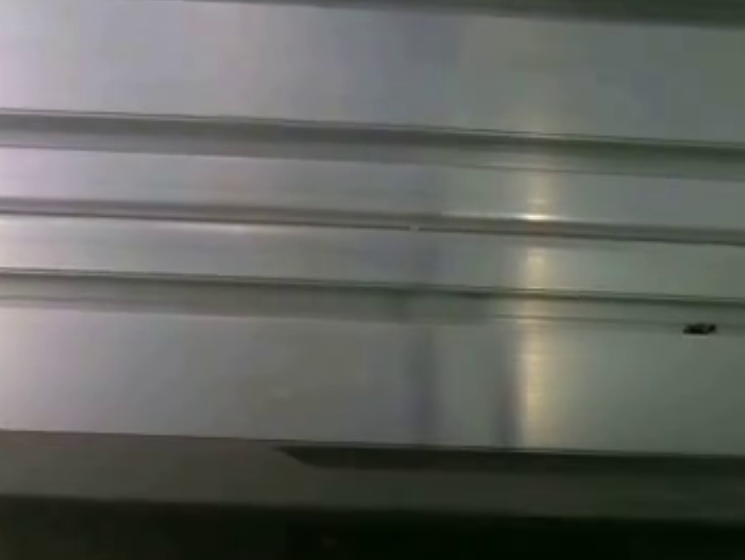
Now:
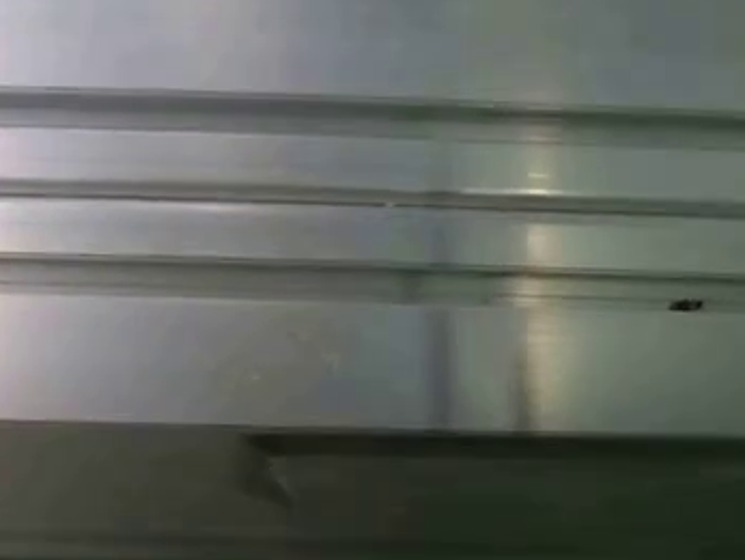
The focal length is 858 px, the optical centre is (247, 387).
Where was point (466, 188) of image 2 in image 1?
[469, 217]
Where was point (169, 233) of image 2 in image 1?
[170, 255]
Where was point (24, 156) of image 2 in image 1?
[28, 174]
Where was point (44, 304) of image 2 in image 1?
[42, 323]
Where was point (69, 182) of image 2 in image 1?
[72, 201]
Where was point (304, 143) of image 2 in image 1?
[308, 168]
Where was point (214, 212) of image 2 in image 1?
[216, 235]
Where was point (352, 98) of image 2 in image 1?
[357, 125]
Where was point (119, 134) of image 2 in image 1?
[123, 155]
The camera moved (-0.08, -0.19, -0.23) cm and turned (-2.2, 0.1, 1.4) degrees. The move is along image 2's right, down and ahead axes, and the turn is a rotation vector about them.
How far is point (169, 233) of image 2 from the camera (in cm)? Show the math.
Same point in image 1: (170, 255)
Lens distortion: small
Without the rotation = (170, 255) rotated by (2.2, -0.1, -1.4) degrees = (164, 223)
Parallax in y = 223 - 233 = -10 px
Pixels from centre = 223 - 387 = -164 px
Depth = (focal length * move down - pixels from centre * move ahead) / parallax = (858 * (-0.19) - (-164) * (-0.23)) / (-10) = (-163.02 - 37.72) / (-10) = -200.74 / (-10) = 20.1 cm
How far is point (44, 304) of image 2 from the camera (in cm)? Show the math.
Same point in image 1: (42, 323)
Lens distortion: small
Without the rotation = (42, 323) rotated by (2.2, -0.1, -1.4) degrees = (38, 295)
Parallax in y = 295 - 304 = -9 px, too small to triangulate
Depth ~ 21.0 cm
